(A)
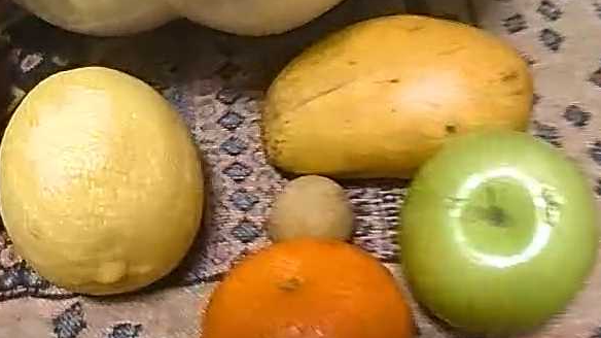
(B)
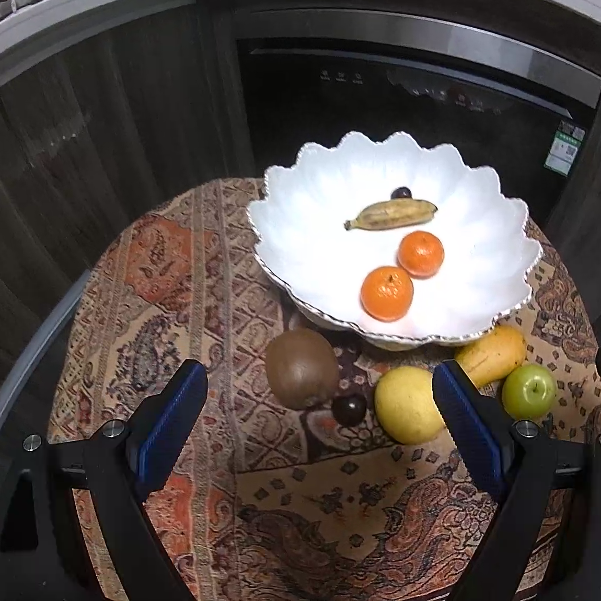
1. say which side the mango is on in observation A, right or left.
right
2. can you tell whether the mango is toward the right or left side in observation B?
right
